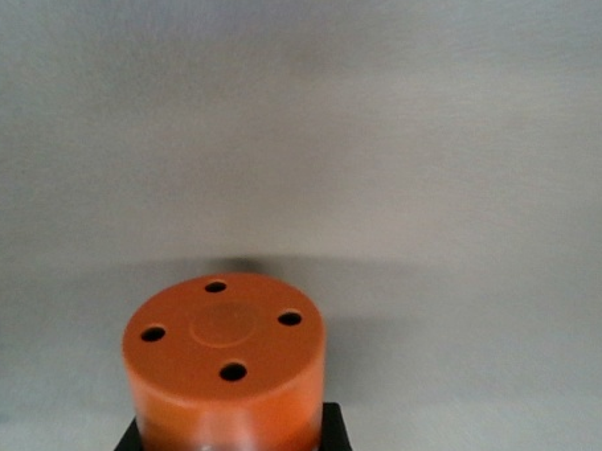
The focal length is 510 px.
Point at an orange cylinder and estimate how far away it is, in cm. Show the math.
Position in the image: (222, 351)
Edge pixels: (136, 411), (320, 411)
Apparent size = 320 - 136 = 184 px
Physical size: about 4.1 cm
Distance from the camera = focal length * physical size / apparent size = 510 * 4.1 / 184 = 11.4 cm
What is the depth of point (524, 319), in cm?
15.5
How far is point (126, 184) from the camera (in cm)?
13.3
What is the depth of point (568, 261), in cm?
14.4
